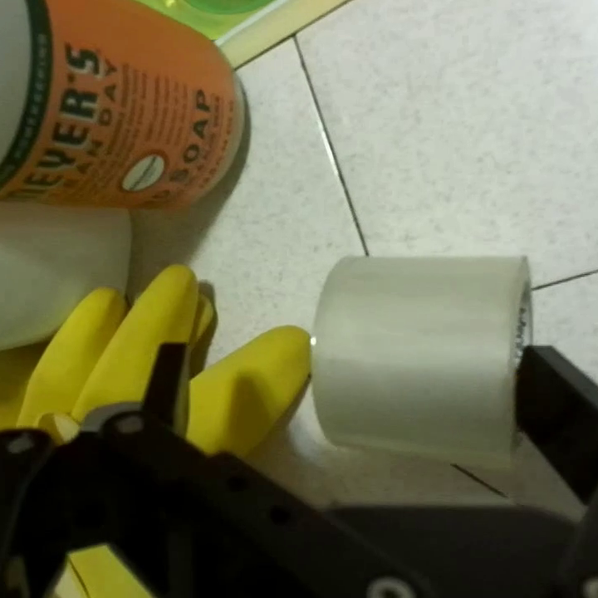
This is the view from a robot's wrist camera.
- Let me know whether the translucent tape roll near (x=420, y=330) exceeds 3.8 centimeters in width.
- Yep.
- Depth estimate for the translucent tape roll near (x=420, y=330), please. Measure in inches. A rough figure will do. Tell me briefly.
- The z-distance from the camera to the translucent tape roll near (x=420, y=330) is 6 inches.
